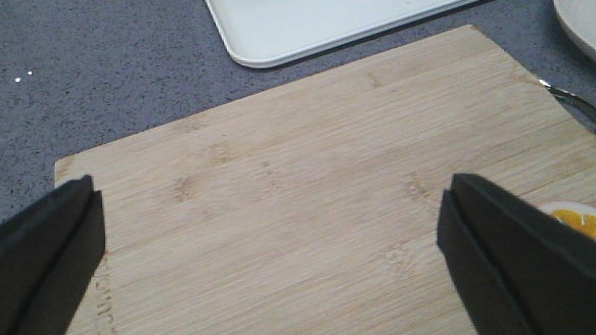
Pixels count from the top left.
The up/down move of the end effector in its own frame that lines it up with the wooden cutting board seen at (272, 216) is 4 inches down.
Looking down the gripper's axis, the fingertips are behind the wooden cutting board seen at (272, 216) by 6 inches.
